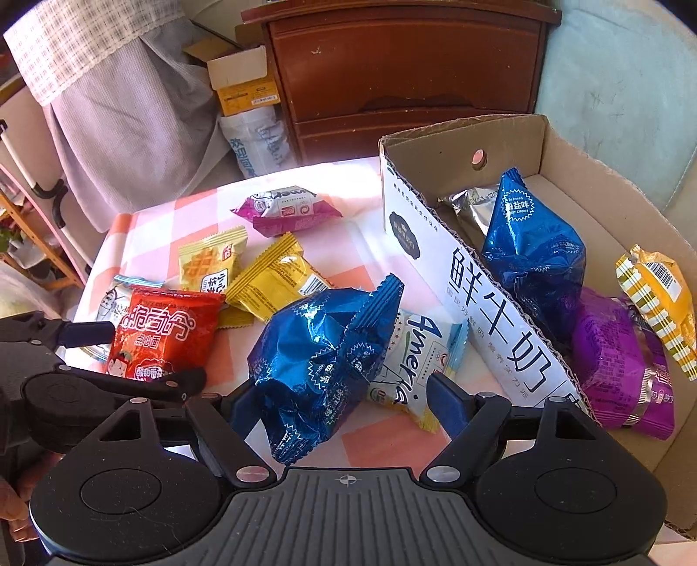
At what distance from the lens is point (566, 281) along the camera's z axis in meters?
0.133

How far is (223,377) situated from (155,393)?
6.7cm

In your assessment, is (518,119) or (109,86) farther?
(109,86)

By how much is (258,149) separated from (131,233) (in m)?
0.425

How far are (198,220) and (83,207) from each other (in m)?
0.533

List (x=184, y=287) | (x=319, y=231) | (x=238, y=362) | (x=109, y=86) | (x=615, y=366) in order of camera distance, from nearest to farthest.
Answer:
(x=615, y=366), (x=238, y=362), (x=184, y=287), (x=319, y=231), (x=109, y=86)

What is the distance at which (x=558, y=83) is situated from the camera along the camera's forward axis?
14.05 inches

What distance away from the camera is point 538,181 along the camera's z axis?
274mm

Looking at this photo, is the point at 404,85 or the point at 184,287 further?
the point at 404,85

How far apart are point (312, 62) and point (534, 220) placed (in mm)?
430

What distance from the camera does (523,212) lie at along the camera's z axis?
0.506 ft

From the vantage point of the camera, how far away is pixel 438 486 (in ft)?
0.177

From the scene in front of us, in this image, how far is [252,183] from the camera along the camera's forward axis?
0.327 meters

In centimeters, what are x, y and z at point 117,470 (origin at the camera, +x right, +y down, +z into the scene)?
(-4.8, 3.5, 4.8)

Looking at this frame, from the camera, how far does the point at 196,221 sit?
0.303 metres

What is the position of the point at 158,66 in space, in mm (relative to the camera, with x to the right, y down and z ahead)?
(-349, -431, 400)

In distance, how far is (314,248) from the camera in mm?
260

